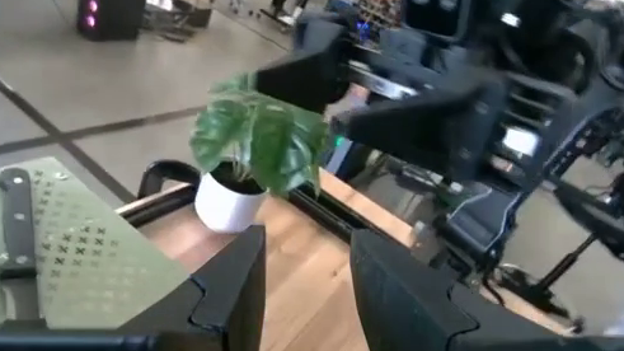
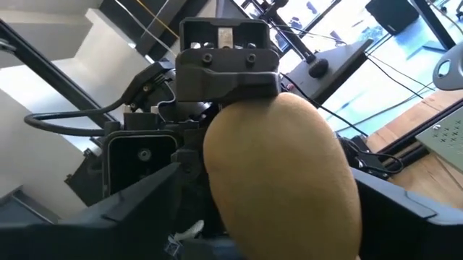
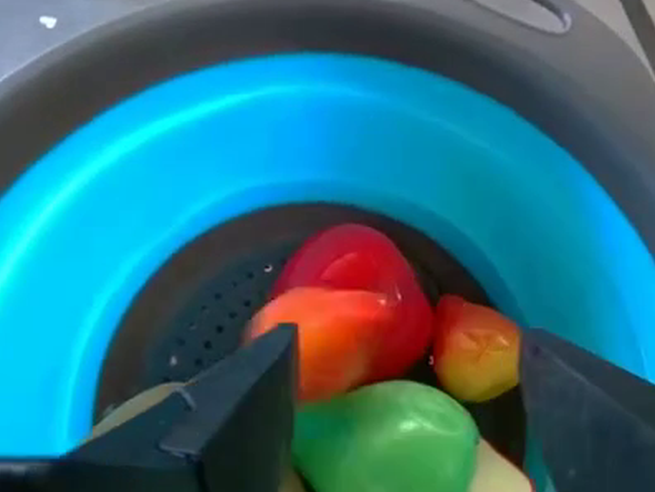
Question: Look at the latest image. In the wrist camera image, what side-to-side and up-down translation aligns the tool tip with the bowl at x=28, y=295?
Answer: Left: 9.1 cm; up: 0.4 cm

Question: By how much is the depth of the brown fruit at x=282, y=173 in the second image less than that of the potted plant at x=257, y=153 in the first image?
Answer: 38.7 cm

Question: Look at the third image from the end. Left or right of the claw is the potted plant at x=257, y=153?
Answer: Left

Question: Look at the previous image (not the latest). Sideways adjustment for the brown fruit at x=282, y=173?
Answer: Right: 0.4 cm

